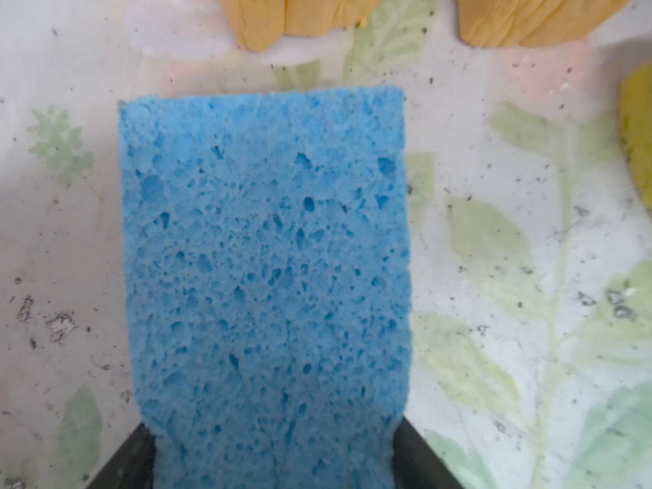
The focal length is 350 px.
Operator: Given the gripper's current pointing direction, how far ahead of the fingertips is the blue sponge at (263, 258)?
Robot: Close to 1.2 cm.
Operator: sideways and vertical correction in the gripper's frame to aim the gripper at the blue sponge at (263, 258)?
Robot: You'd move 0.2 cm to the left and 4.5 cm up.
